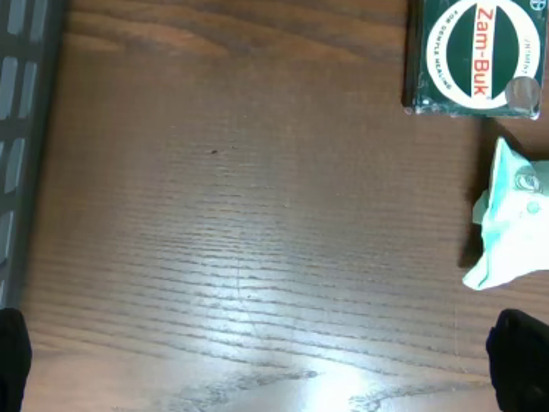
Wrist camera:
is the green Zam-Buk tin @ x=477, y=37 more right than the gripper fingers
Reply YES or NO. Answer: YES.
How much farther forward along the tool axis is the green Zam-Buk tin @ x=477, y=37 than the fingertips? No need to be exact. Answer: 17 cm.
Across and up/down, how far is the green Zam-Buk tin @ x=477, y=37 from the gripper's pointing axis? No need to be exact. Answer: Right by 11 cm; up by 3 cm.
